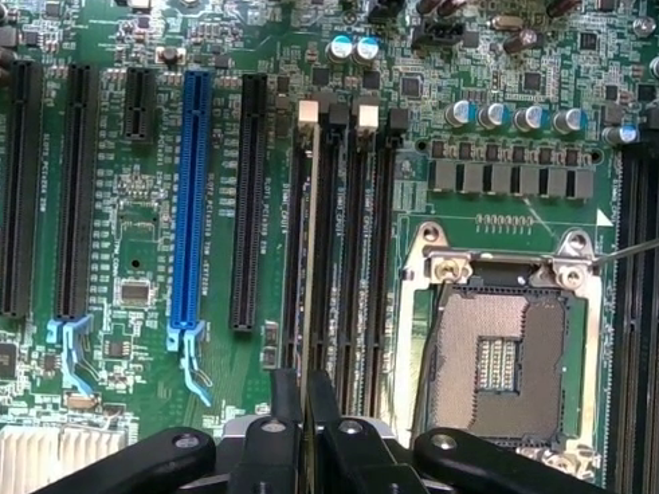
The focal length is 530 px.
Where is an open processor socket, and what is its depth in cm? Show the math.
Position in the image: (503, 342)
Opposite edges: (397, 345), (598, 354)
Apparent span = sqrt((598 - 397)**2 + (354 - 345)**2) = 201 px
Physical span ~ 7.7 cm
Distance from the camera = focal length * physical span / apparent span = 530 * 7.7 / 201 = 20.3 cm
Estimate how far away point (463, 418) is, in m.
0.193
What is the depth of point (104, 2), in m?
0.193
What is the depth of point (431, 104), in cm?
19.6
